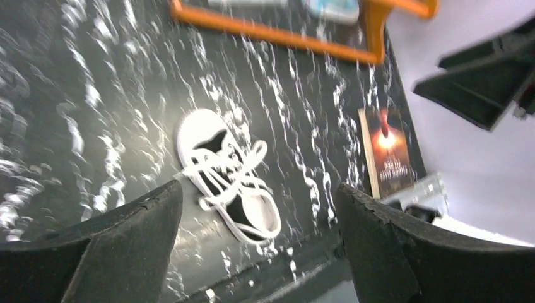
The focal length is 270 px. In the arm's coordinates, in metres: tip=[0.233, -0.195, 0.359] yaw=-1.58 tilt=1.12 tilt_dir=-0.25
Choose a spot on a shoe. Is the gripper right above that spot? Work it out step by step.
Shoe: at (217, 165)
Where the gripper would land: (169, 198)
Gap right in the picture ~ 0.064 m
Gap up in the picture ~ 0.052 m
Picture right, in the arm's axes = (cos(yaw), sin(yaw)) = (cos(-1.58), sin(-1.58)) = (-0.009, -1.000)
Picture up, in the arm's axes = (-sin(yaw), cos(yaw)) = (1.000, -0.009)
Move = gap right * picture right + gap up * picture up = 0.064 * (-0.009, -1.000) + 0.052 * (1.000, -0.009) = (0.051, -0.064) m
New position = tip + move = (0.233, -0.195) + (0.051, -0.064) = (0.284, -0.259) m
Length of the move = sqrt(0.051**2 + (-0.064)**2) = 0.082 m
Lined up (within 0.02 m)? 0.082 >= 0.02, so no
